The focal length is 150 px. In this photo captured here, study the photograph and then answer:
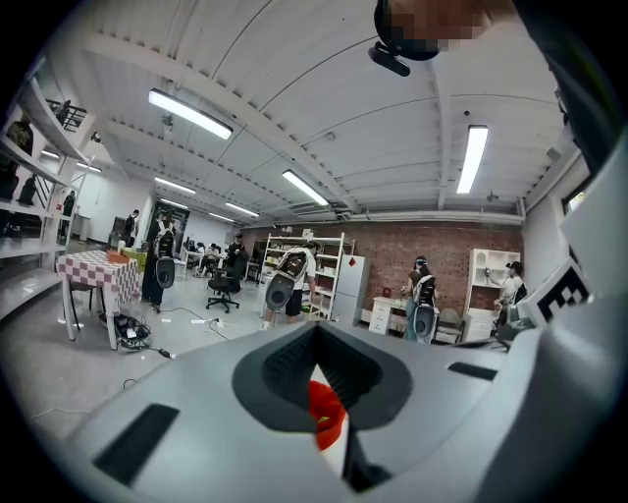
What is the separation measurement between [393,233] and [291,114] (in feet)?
9.845

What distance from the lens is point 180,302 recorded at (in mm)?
1970

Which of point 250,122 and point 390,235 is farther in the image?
point 390,235

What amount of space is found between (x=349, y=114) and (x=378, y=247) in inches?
106.80

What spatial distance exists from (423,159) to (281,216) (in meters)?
4.555

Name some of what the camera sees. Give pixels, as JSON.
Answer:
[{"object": "shelves", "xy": [327, 266]}, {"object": "red bowl", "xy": [327, 414]}]

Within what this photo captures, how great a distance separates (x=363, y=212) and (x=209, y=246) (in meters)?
5.225

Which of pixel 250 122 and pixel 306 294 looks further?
pixel 306 294

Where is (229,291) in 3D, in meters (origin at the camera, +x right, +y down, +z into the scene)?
(-1.511, 0.726, 2.357)

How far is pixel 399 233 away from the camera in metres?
3.067

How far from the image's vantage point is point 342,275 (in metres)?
3.075

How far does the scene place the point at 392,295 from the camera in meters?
2.914

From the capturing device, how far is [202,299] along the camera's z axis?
2.434 meters

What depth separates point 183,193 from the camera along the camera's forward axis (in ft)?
12.722

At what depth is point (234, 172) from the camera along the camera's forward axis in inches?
114.01

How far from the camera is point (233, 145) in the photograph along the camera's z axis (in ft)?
6.666

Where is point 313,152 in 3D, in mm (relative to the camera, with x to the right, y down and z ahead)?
(-17, -1525, 2067)
